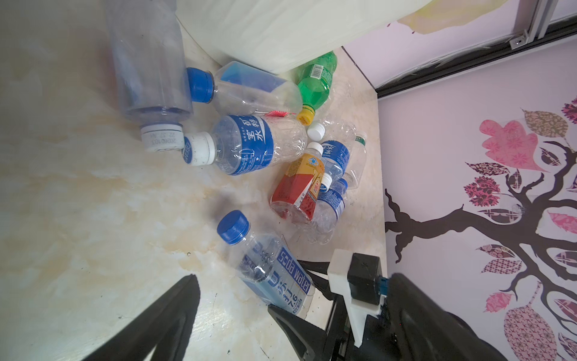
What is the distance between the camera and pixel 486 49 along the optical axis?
0.629 metres

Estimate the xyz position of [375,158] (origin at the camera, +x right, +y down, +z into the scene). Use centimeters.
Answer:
(29.3, -4.4, 70.6)

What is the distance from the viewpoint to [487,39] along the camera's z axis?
614mm

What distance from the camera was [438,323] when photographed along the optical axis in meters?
0.066

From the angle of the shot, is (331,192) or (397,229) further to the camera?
(397,229)

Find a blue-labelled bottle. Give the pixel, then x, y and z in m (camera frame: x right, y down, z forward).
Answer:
[247,143], at (-0.047, -0.028, 0.210)

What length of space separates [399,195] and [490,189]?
0.249 m

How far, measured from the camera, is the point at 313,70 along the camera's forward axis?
35.7 centimetres

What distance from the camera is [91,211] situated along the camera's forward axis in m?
0.162

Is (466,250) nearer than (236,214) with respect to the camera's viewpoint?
No

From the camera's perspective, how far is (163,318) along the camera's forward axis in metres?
0.072

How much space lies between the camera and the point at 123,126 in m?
0.182

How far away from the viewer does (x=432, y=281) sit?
0.663 m

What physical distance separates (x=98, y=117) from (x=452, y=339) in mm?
256

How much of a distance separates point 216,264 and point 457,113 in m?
0.828

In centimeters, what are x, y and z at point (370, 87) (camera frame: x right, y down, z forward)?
(28.6, -28.7, 73.4)

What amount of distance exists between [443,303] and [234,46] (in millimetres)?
860

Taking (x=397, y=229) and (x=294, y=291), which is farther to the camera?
(x=397, y=229)
